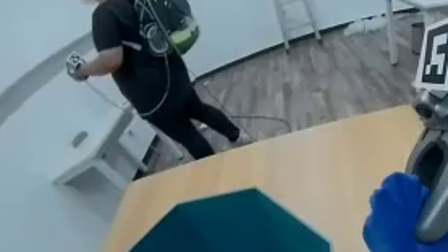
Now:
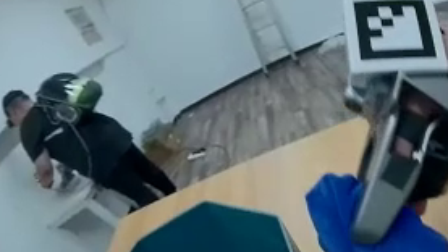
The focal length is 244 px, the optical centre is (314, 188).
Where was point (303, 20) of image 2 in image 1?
out of view
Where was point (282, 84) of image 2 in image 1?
[302, 62]
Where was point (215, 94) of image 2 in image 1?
[233, 65]
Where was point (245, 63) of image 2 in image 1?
[267, 36]
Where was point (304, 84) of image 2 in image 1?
[326, 65]
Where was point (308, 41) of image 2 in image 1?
[334, 21]
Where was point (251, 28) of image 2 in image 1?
[277, 1]
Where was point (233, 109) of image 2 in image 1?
[250, 82]
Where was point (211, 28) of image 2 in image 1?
out of view
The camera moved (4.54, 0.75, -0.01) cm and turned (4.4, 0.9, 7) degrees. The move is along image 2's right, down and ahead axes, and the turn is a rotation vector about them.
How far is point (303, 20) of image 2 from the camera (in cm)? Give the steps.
Match in image 1: out of view, so can't triangulate
Depth ~ 329.6 cm
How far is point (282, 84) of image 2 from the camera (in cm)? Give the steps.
Match in image 1: (302, 62)
Lens distortion: too large to triangulate
Depth ~ 310.1 cm
